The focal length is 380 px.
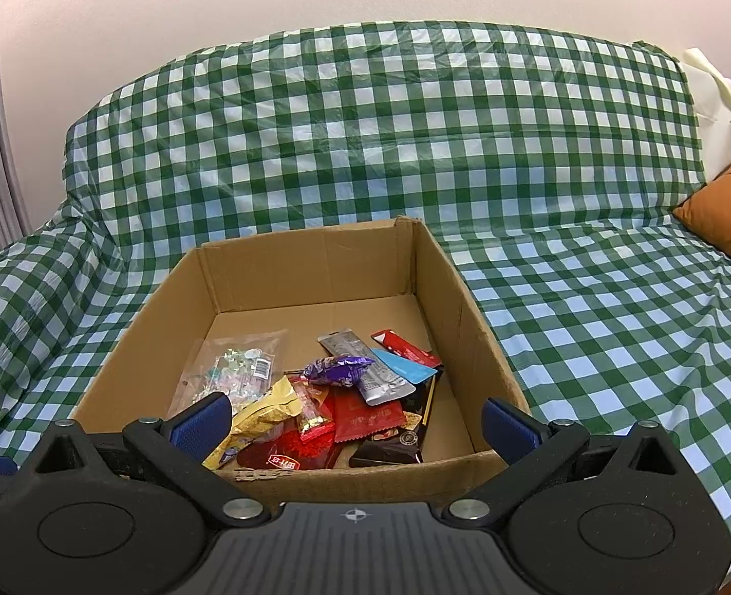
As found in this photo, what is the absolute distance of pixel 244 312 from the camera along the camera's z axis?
0.493 meters

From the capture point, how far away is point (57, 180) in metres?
0.791

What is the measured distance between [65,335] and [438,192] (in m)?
0.708

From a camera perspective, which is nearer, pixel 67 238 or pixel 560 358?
pixel 560 358

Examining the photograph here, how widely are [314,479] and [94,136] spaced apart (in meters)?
0.814

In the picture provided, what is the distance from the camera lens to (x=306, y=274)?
1.561ft

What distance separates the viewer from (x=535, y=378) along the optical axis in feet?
1.227

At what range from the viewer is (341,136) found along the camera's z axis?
0.635 m

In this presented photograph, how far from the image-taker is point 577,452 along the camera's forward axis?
0.235 ft

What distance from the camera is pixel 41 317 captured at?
0.456m

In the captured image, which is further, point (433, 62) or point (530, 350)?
point (433, 62)

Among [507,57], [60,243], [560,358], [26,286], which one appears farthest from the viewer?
[507,57]

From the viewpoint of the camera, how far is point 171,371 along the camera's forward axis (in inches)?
13.83

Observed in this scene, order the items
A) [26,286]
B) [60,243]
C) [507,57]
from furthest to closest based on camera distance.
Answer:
[507,57] > [60,243] > [26,286]

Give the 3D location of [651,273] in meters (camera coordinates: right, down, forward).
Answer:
(0.481, -0.043, 0.514)

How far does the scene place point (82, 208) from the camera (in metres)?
0.615

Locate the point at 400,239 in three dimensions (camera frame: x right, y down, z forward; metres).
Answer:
(0.042, -0.069, 0.455)

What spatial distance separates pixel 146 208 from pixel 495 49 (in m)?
0.743

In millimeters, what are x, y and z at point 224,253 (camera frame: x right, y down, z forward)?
(-176, -55, 455)

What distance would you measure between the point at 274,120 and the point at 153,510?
68.4 cm

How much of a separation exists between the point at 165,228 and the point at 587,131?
2.803 feet

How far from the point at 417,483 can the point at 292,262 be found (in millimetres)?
351

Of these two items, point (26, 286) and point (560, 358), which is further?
point (26, 286)
